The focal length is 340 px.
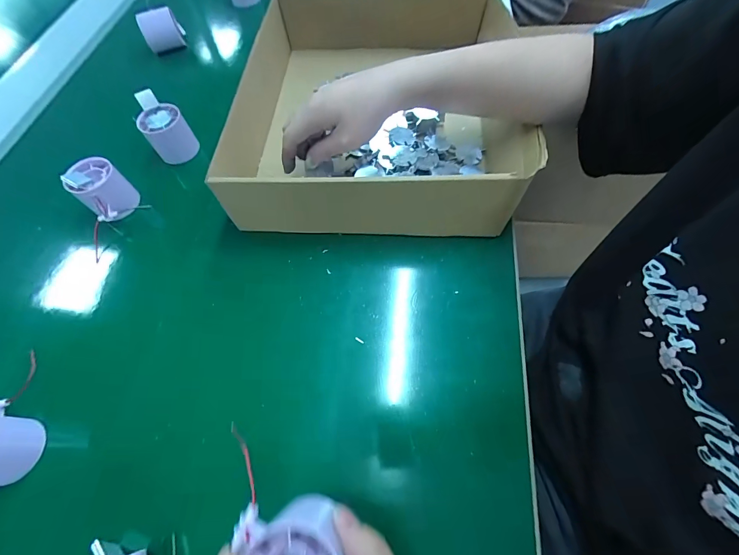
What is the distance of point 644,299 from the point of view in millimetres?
270

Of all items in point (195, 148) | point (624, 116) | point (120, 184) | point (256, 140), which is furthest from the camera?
point (256, 140)

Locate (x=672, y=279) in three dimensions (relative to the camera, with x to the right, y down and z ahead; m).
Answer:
(0.224, 0.001, 0.252)

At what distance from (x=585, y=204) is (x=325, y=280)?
0.788 metres

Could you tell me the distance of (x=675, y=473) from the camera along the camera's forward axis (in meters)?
0.252

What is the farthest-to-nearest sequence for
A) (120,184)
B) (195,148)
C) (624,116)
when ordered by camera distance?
(195,148) → (120,184) → (624,116)

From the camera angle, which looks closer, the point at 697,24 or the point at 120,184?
the point at 697,24

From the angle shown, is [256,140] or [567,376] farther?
[256,140]

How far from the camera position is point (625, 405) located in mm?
282

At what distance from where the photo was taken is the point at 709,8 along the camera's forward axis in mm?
259

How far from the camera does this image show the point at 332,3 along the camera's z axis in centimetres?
51.3

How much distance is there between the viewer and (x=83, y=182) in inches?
15.67

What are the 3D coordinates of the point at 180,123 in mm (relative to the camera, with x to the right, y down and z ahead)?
(-243, -199, 439)

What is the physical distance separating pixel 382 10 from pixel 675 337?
581mm

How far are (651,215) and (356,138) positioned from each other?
0.859 feet

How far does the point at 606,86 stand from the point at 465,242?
0.188 m

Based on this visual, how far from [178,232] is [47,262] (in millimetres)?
487

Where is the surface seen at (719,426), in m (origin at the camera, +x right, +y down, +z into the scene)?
(0.235, 0.100, 0.229)

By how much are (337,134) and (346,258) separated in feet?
0.410

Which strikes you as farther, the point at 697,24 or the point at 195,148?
the point at 195,148

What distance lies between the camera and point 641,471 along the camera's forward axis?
10.54 inches

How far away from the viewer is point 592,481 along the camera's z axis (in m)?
0.295

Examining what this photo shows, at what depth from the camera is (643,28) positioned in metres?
0.297
